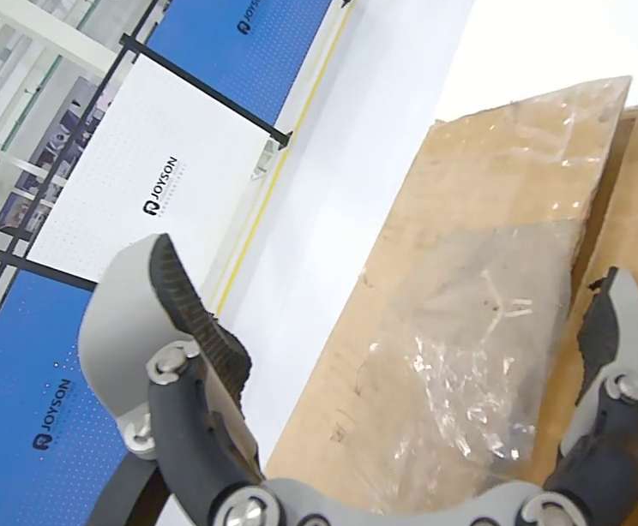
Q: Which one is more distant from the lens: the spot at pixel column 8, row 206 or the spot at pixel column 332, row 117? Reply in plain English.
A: It's the spot at pixel column 8, row 206.
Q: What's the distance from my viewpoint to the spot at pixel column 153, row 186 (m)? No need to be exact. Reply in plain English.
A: Looks like 2.7 metres.
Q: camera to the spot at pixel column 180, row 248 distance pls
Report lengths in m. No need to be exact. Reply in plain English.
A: Approximately 2.8 metres.
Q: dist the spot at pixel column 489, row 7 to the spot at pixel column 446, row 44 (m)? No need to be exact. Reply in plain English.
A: Just about 1.6 metres.
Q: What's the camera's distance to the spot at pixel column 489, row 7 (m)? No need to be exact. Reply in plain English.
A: It's 0.5 metres away.
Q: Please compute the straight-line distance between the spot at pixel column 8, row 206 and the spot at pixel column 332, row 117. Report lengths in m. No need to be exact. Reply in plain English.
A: Just about 10.1 metres.
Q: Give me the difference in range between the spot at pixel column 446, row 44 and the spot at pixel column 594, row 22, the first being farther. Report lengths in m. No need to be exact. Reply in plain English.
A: It's 1.5 metres farther away.
